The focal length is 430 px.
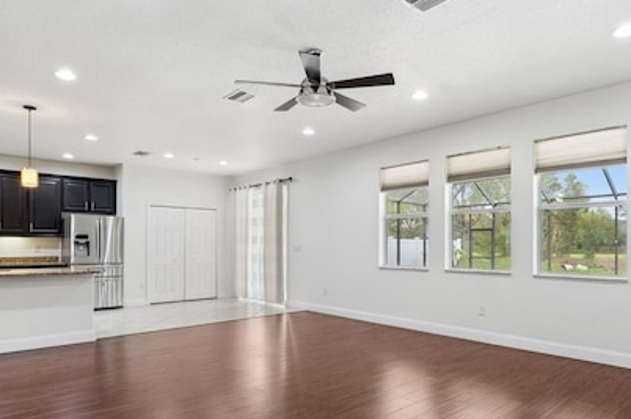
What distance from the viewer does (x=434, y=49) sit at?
12.0 ft

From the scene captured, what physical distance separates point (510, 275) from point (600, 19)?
115 inches

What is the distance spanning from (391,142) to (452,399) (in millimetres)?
4227

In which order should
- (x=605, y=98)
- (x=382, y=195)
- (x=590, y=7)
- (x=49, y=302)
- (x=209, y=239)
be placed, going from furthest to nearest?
(x=209, y=239) > (x=382, y=195) > (x=49, y=302) > (x=605, y=98) > (x=590, y=7)

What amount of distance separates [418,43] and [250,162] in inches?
217

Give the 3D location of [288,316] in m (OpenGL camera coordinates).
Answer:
(-0.46, -1.85, -7.35)

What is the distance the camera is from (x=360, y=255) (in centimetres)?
707

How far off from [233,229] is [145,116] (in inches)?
192

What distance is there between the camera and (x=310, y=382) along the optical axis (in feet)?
12.6

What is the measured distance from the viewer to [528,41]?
3.50m

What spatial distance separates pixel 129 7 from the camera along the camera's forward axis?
10.2ft

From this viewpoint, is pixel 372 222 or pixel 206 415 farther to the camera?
pixel 372 222

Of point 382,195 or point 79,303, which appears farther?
point 382,195

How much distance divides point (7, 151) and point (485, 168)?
7728 millimetres

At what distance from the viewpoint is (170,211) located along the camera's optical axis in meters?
9.44

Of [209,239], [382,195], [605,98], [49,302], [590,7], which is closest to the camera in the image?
[590,7]

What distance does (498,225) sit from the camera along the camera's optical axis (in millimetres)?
5458

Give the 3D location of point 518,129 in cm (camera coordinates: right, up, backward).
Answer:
(242, 93, -516)

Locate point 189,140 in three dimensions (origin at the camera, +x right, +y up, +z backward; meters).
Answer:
(-1.94, 1.04, -6.88)

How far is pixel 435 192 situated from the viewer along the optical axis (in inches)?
237

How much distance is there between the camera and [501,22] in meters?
3.22

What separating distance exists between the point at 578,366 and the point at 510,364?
648mm

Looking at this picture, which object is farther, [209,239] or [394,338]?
[209,239]
